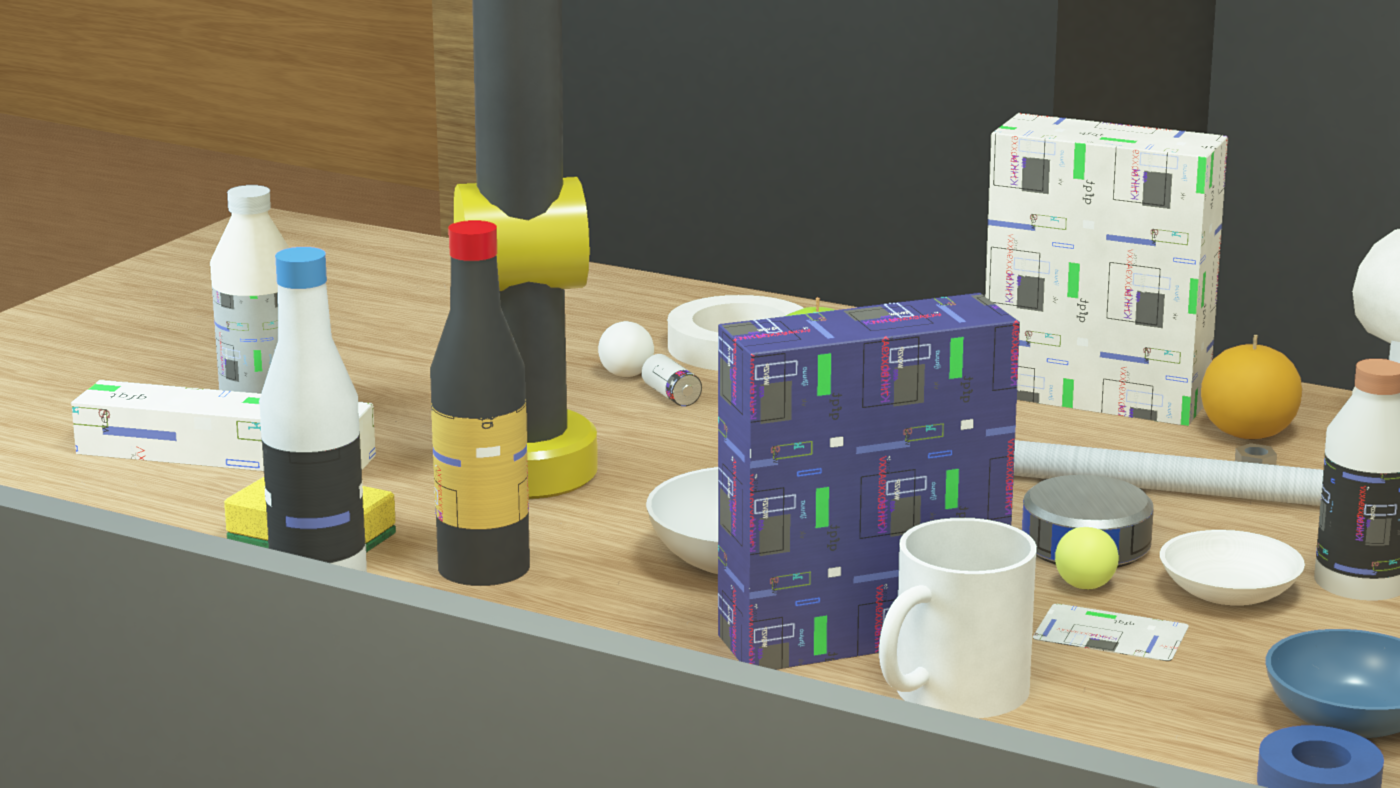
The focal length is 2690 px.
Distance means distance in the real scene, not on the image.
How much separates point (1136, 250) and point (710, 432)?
0.337m

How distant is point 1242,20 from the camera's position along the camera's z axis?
9.763 feet

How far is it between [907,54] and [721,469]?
1.119 m

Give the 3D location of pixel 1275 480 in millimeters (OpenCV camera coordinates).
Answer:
(392, 59, 1830)

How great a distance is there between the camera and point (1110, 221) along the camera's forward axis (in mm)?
1950

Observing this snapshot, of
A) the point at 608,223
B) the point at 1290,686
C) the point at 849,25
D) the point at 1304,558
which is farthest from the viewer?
the point at 608,223

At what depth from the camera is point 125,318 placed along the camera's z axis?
221.0cm

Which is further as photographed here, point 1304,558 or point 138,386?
point 138,386

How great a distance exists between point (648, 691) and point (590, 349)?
0.992 metres

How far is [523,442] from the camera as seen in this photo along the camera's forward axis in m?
1.707

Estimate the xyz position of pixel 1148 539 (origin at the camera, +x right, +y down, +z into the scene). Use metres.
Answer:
(0.293, 0.095, 1.754)

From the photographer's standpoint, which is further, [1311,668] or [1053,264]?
[1053,264]

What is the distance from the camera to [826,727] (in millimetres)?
1121

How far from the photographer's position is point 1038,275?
1988mm

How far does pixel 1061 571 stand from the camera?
170.5cm

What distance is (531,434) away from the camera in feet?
6.082

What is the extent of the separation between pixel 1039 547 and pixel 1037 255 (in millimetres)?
309
